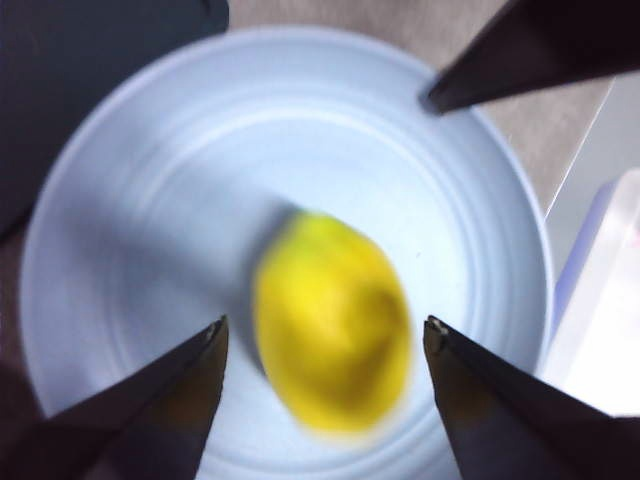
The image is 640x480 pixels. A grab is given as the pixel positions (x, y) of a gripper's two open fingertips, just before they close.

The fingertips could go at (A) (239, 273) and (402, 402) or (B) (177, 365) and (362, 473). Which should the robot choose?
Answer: A

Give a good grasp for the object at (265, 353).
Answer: [[250, 249], [422, 355]]

